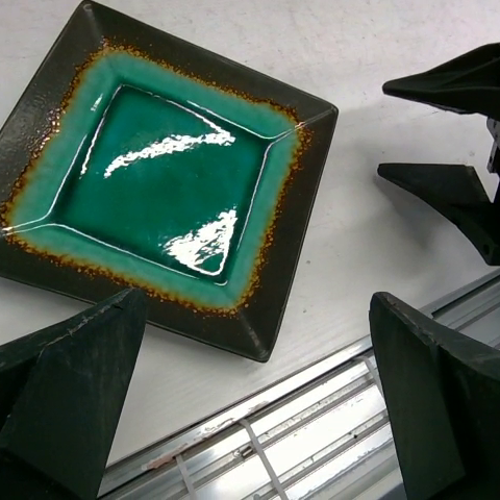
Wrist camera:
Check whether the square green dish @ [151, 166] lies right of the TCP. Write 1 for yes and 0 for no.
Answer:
0
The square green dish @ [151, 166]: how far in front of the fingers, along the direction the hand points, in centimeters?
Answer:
14.9 centimeters
